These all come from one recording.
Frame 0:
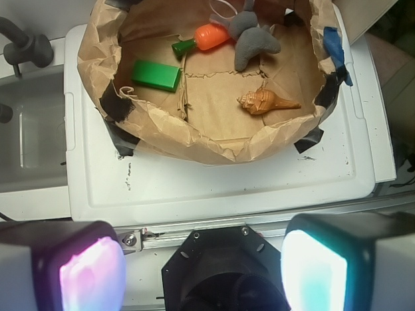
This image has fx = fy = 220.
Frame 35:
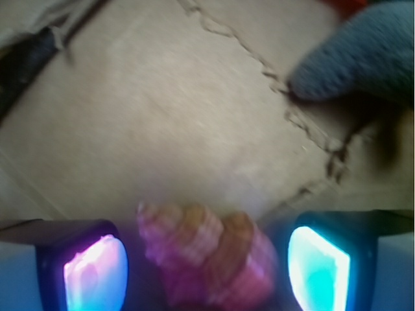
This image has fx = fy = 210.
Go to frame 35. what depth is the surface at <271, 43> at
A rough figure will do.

About 8 centimeters

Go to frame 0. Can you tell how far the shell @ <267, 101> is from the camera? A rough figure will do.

About 27 centimeters

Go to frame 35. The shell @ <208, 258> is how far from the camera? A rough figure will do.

About 7 centimeters

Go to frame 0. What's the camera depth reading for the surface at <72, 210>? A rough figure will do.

About 29 centimeters

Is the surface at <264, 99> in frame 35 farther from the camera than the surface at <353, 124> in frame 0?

Nope

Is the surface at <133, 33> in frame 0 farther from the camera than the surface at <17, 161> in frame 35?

Yep

